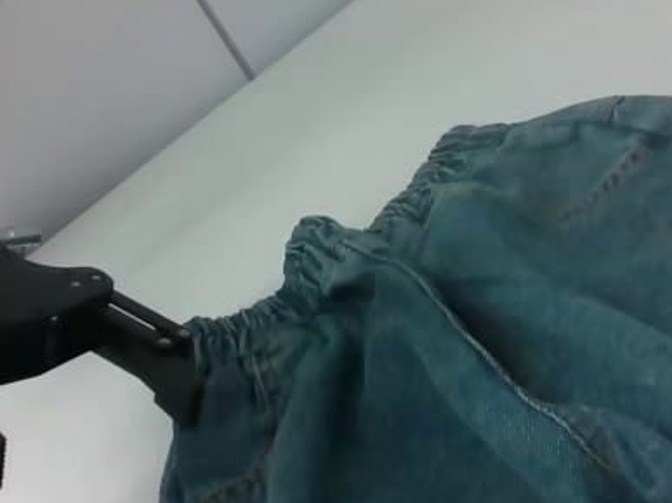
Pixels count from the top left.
Comparing the spot at (504, 33) and the spot at (287, 257), the smaller distance from the camera belongs to the spot at (287, 257).
The scene depth at the spot at (598, 361) is 37.9 centimetres.
The distance from the spot at (598, 361) to the spot at (141, 167) is 56.2 centimetres.
In this image, the depth of the spot at (141, 167) is roughly 86.8 centimetres.
